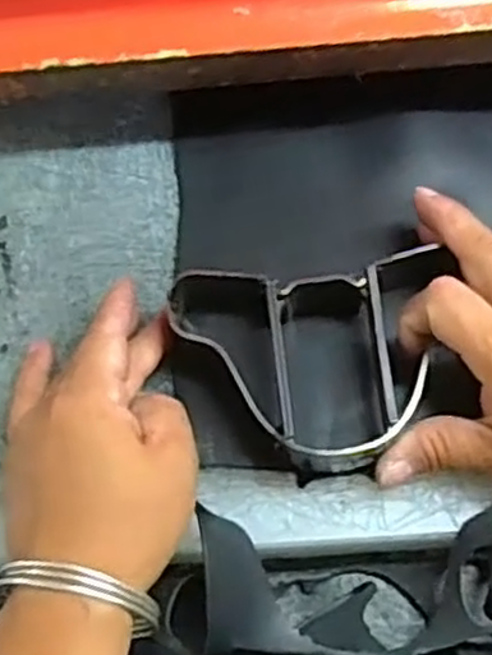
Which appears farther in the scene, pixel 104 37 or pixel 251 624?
pixel 104 37

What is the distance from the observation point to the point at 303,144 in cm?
46.7

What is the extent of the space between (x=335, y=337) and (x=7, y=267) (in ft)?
0.556

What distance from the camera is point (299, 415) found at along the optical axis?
405 millimetres

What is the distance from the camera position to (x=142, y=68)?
42.1cm

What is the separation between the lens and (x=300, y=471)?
389 mm

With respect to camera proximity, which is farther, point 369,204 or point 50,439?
point 369,204

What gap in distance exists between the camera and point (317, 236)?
1.429 ft

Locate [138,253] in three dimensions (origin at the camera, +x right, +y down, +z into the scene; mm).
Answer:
(-53, -37, 446)

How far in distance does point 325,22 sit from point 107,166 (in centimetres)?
13.7

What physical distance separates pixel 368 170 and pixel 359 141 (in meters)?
0.022

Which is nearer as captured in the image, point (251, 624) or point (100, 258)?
point (251, 624)

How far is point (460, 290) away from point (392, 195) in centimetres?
10.0

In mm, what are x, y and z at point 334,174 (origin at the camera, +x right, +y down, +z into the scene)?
(45, -79, 454)

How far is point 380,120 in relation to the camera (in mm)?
471

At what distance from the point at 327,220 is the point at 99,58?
13.2 cm

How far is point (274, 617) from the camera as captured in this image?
14.82 inches

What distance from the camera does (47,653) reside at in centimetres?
31.3

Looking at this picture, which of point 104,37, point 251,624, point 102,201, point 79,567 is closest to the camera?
point 79,567

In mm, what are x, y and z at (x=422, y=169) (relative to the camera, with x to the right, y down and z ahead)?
(91, -81, 450)

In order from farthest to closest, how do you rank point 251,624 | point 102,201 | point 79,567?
point 102,201 → point 251,624 → point 79,567

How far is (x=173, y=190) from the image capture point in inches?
18.11

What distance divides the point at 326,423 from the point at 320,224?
103 mm
